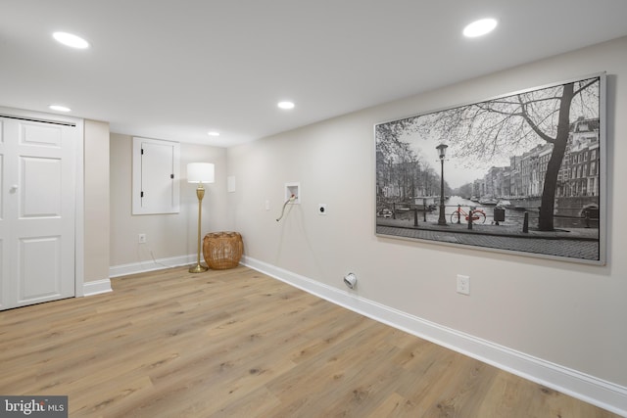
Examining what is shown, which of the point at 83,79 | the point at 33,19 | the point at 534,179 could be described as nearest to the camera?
the point at 33,19

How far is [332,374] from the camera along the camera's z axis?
5.95 feet

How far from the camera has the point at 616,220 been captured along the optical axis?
59.0 inches

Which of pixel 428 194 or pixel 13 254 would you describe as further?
pixel 13 254

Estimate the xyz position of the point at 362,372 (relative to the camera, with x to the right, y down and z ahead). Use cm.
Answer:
(33, 110, 183)

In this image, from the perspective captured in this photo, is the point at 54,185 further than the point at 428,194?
Yes

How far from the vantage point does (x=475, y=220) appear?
2.01 m

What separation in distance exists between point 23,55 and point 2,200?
1.82 m

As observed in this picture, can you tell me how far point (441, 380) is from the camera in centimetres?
175

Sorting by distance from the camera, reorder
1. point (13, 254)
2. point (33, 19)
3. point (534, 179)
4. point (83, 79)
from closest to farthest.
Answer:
1. point (33, 19)
2. point (534, 179)
3. point (83, 79)
4. point (13, 254)

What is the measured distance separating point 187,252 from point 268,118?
278cm

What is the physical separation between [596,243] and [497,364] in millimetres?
1005

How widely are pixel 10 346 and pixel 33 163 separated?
1781 millimetres

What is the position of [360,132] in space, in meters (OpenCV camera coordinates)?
(0.47, -0.77, 2.76)

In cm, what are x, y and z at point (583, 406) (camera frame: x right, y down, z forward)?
(151, 111, 153)

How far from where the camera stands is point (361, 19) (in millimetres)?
1352

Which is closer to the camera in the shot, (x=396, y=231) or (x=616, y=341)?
(x=616, y=341)

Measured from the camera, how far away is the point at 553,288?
1.70 metres

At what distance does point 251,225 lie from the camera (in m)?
4.31

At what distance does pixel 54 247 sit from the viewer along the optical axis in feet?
9.66

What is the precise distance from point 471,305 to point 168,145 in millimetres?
4428

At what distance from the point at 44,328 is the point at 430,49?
3708 millimetres

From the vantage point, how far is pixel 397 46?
1.59 metres
